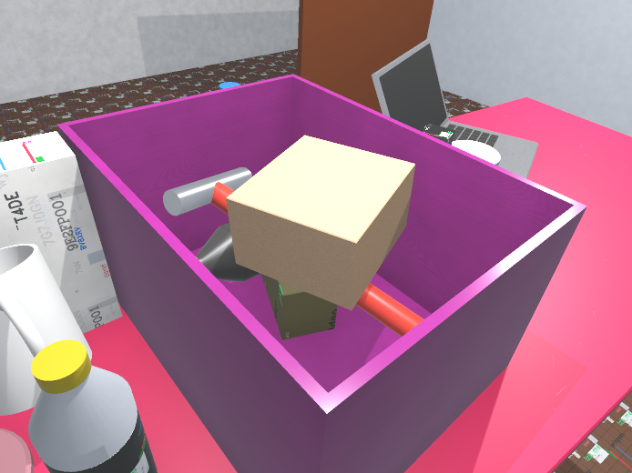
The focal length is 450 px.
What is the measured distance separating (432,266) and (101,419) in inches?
14.85

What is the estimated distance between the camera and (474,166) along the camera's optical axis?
1.446 ft

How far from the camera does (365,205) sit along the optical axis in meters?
0.372

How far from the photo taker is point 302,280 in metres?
0.393

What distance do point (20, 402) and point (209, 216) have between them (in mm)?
329

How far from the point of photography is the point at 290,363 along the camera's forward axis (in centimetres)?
23.9

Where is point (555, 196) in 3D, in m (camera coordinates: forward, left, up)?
(0.391, -0.209, 0.035)

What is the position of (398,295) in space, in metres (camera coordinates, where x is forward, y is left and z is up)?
(0.592, -0.108, -0.077)

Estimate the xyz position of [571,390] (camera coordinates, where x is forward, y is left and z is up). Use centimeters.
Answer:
(49.3, -28.0, -16.9)

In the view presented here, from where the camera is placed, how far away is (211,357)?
1.094 ft

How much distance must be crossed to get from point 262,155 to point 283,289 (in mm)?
233

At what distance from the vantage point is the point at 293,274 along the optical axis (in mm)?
394

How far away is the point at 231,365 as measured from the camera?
11.93 inches

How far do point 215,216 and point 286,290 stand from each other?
0.676 ft

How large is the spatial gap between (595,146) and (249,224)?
943 mm

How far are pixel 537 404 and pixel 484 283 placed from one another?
26.4 centimetres

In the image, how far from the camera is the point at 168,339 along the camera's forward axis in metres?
0.420

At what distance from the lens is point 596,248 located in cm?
70.1
